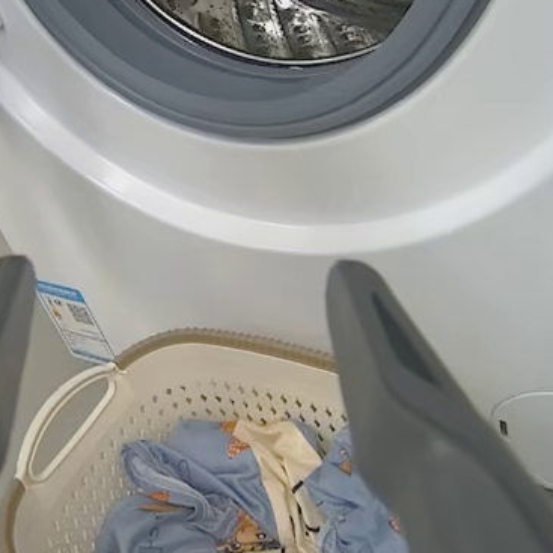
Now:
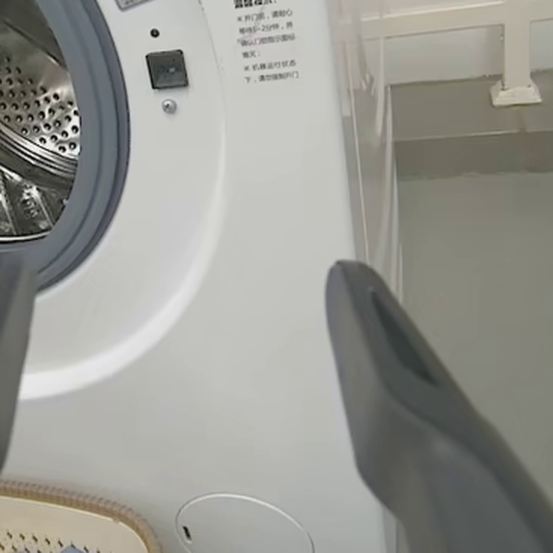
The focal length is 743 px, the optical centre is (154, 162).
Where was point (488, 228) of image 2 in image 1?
out of view
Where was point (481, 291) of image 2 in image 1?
out of view
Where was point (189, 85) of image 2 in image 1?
out of view
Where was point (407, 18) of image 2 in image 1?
out of view
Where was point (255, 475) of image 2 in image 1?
out of view
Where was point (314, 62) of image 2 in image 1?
out of view
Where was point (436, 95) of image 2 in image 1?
out of view
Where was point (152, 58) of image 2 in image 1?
out of view
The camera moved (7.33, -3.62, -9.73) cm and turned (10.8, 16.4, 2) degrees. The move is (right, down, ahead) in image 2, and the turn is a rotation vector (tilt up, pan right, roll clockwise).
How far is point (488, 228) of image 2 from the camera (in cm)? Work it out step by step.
In image 1: out of view, so can't triangulate
Depth by eye: about 101.4 cm
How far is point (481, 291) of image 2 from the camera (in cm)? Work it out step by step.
In image 1: out of view, so can't triangulate
Depth by eye: about 89.8 cm
